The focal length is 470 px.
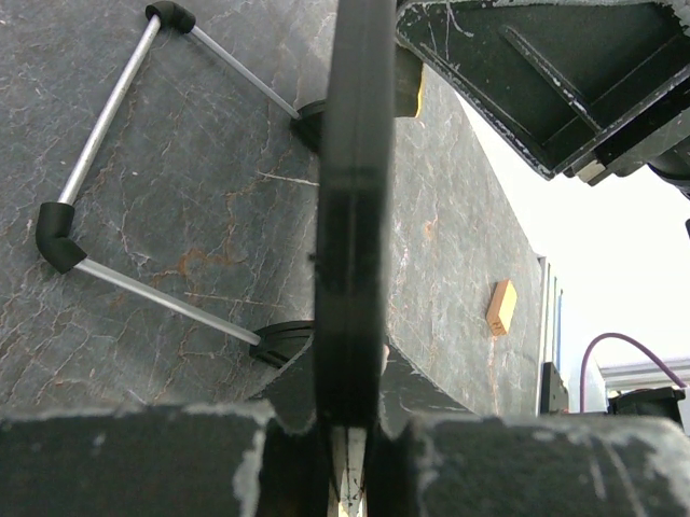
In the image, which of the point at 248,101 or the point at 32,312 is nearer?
the point at 32,312

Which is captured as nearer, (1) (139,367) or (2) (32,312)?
(2) (32,312)

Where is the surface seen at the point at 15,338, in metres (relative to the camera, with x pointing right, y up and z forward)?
(-0.110, -0.027, 0.157)

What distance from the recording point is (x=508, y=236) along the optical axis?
613 mm

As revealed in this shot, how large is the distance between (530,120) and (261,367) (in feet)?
0.548

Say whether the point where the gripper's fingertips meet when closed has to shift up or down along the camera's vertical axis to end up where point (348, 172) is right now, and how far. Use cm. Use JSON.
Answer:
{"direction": "up", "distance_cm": 2.8}

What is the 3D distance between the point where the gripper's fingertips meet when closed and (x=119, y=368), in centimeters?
9.7

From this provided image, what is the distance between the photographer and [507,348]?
1.671 ft

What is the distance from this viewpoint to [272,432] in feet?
0.130

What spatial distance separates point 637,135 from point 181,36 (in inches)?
8.79

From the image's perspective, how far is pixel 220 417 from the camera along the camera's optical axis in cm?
3.5

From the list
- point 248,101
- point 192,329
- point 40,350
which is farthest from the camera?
point 248,101

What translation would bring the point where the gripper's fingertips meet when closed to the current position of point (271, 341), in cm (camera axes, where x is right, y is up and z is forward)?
(-4.0, -2.4, 9.0)

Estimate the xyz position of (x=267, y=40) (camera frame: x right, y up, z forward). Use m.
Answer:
(-0.051, 0.144, 0.308)

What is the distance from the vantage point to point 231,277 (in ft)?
0.770

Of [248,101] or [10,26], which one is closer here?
[10,26]

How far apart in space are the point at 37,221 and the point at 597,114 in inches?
8.01

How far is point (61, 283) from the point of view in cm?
17.3

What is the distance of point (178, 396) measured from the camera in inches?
7.75

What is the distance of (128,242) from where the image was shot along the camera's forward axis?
0.197 meters

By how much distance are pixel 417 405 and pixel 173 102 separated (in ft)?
0.697

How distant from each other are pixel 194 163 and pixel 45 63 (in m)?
0.071

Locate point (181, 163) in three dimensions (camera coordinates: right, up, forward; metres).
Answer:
(-0.079, 0.046, 0.229)

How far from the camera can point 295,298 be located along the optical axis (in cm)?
26.8

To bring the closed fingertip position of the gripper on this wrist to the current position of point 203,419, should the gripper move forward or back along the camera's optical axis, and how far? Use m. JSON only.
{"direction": "back", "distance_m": 0.114}

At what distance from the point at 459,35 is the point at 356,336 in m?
0.139

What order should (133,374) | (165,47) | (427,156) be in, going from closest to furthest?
1. (133,374)
2. (165,47)
3. (427,156)
